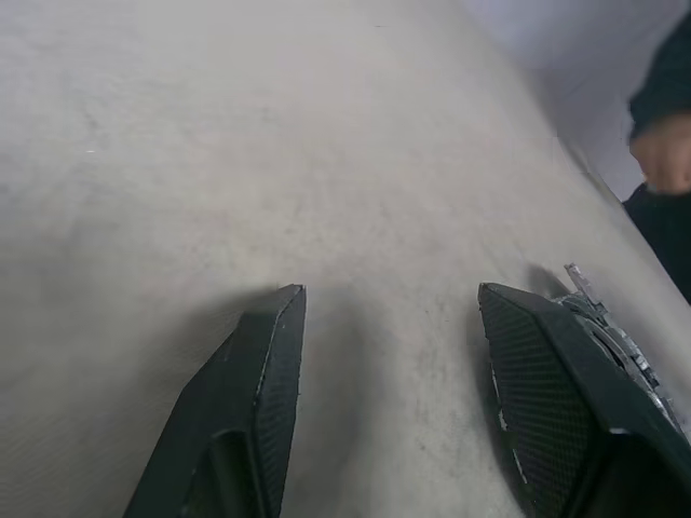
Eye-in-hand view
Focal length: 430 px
the spot at pixel (81,90) range from camera = 10.7 cm
the spot at pixel (506,380) to the spot at pixel (544,379) depth separation = 2.3 cm
camera range to the spot at pixel (23,296) = 7.4 cm
depth reading for the spot at pixel (373,485) = 9.6 cm
